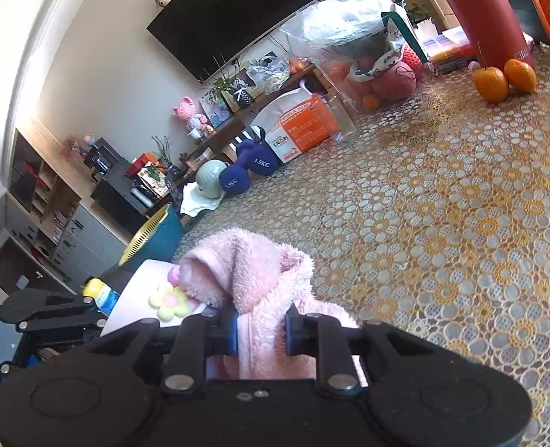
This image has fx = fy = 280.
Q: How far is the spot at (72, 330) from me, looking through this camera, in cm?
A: Roughly 13.2 cm
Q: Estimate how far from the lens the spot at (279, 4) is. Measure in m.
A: Roughly 1.335 m
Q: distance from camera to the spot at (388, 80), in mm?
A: Roughly 387 mm
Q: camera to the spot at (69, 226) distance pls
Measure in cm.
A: Roughly 295.3 cm
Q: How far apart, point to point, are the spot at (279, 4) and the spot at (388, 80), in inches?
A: Roughly 58.7 in
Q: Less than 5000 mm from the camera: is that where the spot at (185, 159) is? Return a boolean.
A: True
